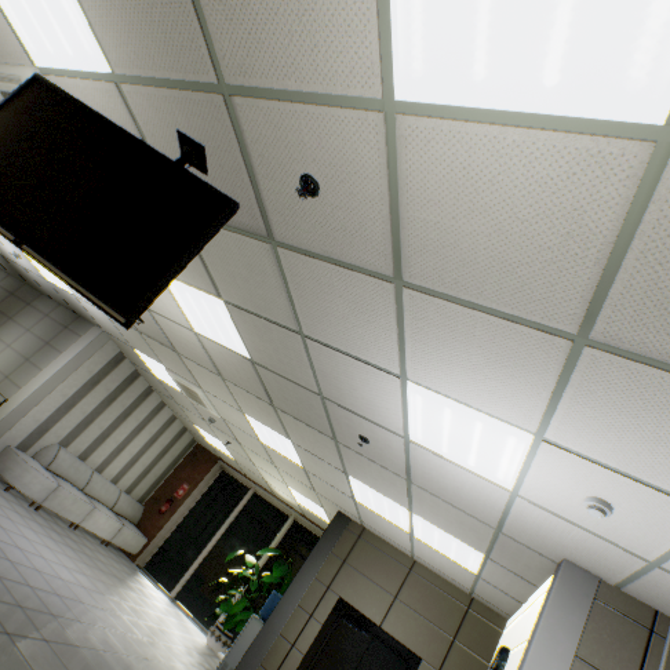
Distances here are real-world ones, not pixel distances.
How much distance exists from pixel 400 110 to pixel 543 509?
3.24 meters

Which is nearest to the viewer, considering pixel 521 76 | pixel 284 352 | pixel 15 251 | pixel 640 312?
pixel 521 76

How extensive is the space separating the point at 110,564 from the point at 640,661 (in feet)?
29.2

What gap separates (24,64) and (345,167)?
2914 mm

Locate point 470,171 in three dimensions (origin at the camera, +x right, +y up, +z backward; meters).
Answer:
(0.57, 0.68, -1.93)

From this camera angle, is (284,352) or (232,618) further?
(232,618)

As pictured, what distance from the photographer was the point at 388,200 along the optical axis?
2.29 metres

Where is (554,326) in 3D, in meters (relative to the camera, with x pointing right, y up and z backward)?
(1.08, 0.04, -2.25)

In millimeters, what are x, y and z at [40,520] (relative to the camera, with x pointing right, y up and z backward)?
(-5367, -3388, -7592)

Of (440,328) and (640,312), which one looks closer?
(640,312)

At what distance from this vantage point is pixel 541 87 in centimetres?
158

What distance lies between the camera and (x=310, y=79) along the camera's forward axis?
2.06m

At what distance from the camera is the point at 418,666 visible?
6.36m

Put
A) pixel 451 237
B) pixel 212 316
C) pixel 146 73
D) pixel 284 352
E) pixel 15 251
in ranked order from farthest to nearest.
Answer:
pixel 15 251 → pixel 212 316 → pixel 284 352 → pixel 146 73 → pixel 451 237

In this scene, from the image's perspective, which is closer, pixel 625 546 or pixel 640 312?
pixel 640 312

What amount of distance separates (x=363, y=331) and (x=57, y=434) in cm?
835

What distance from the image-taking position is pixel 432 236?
7.51ft

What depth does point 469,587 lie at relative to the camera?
21.7ft

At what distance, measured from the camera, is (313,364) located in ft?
13.7

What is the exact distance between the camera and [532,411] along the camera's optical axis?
2.81 m

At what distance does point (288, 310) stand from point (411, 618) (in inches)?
229

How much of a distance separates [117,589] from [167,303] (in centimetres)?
544

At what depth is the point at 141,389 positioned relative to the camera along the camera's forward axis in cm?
1020
